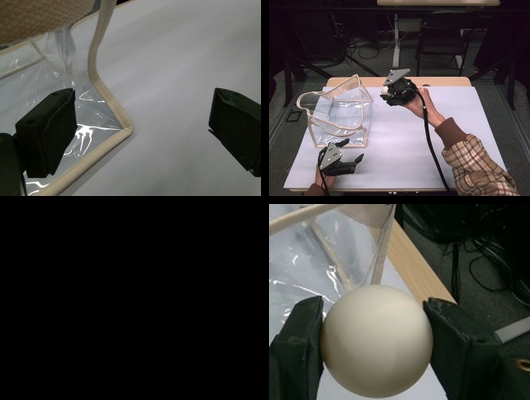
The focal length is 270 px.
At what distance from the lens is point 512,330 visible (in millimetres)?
1448

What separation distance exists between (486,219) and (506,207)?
0.402ft

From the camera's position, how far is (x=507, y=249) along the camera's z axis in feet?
5.762

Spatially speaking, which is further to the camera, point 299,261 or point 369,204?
point 299,261

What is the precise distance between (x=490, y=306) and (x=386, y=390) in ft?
4.892

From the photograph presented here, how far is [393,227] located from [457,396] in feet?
1.658

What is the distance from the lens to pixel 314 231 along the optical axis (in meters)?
0.423

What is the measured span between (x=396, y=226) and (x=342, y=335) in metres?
0.502

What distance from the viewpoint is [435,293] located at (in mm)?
489

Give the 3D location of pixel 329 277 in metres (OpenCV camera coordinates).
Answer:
(-0.101, -0.036, 0.386)

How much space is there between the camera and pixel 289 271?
36.2 centimetres

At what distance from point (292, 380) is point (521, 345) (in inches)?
59.23

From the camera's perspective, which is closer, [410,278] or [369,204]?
[369,204]

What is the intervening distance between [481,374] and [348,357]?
0.122 ft

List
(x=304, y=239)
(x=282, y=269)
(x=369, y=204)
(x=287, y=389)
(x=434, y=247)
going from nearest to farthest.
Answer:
(x=287, y=389) < (x=369, y=204) < (x=282, y=269) < (x=304, y=239) < (x=434, y=247)

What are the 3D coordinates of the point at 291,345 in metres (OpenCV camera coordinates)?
(-0.028, 0.011, 0.067)

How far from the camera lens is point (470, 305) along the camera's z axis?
144.8 cm

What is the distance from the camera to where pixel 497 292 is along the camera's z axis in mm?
1590

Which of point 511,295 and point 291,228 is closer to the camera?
point 291,228

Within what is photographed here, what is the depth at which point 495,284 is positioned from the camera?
1.620m

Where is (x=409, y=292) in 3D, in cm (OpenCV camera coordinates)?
(1.3, -1.5, 43.6)

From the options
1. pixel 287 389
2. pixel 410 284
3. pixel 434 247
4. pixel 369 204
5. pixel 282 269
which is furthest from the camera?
pixel 434 247

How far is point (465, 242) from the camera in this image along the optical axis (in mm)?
1743
